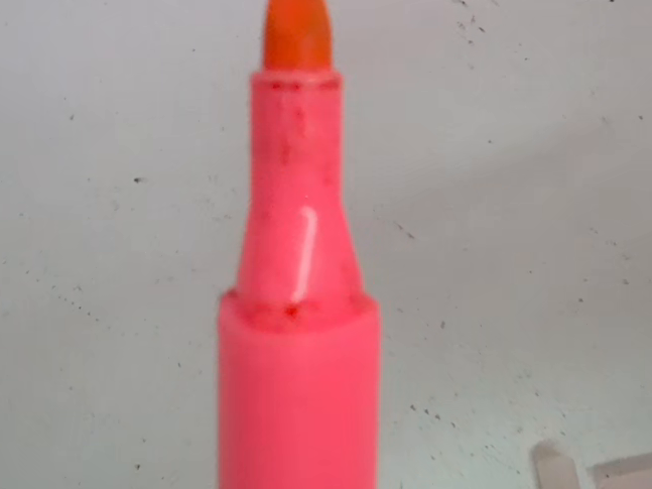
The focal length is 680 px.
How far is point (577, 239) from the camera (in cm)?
36.8
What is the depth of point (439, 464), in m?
0.290
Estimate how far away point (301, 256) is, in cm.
5.9
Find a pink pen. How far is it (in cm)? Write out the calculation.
Location: (299, 392)
Edge pixels: (218, 382), (380, 384)
Size in the image = sqrt((380 - 218)^2 + (384 - 382)^2) = 162 px
Physical size: about 1.4 cm
Depth = focal length * physical size / size in the image = 680 * 1.4 / 162 = 5.9 cm
